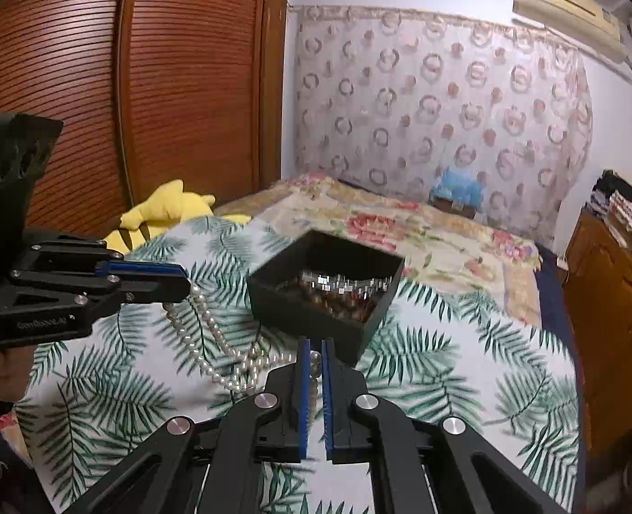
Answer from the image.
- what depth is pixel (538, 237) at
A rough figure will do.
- 5 ft
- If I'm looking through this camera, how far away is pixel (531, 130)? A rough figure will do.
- 4 ft
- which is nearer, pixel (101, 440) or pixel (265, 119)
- Pixel (101, 440)
